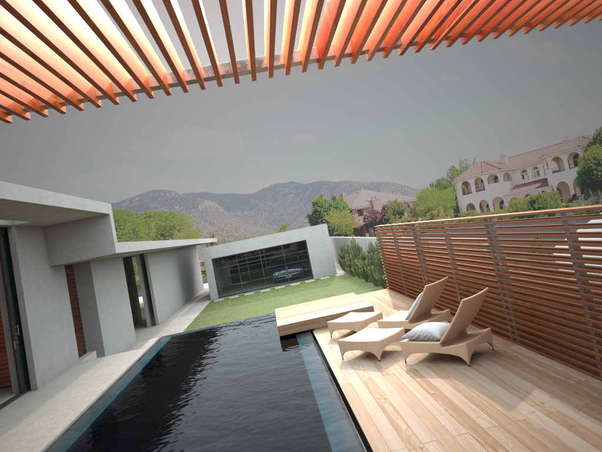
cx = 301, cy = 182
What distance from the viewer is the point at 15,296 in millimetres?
10448

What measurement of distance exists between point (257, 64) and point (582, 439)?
3838mm

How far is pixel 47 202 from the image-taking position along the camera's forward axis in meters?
8.61

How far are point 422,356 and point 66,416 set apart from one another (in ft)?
17.6

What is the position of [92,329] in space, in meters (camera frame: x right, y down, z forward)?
(-5.75, 4.05, 14.33)

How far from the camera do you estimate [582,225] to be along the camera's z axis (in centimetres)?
501

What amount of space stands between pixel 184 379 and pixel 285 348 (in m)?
1.86

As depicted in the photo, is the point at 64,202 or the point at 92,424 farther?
the point at 64,202

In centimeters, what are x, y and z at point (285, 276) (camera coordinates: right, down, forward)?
(-83, 503, 2783)

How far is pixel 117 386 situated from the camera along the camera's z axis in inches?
361

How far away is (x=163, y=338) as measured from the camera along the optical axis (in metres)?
13.5

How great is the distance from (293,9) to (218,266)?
2610cm

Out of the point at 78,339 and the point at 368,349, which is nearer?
the point at 368,349

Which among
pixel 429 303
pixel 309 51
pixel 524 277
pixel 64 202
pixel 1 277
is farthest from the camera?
pixel 1 277

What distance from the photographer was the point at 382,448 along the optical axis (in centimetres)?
467

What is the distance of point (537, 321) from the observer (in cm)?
626

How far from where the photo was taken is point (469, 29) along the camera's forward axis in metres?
3.39

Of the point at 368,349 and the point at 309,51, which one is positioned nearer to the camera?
the point at 309,51

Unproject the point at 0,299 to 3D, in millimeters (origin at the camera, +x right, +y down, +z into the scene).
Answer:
(-5948, 2327, 10297)

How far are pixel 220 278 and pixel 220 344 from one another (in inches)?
658

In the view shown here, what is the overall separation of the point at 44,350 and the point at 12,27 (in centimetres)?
1040

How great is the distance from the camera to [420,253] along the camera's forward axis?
10.6 m

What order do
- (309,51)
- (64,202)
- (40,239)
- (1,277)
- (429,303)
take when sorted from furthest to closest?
(40,239) > (1,277) > (64,202) > (429,303) > (309,51)
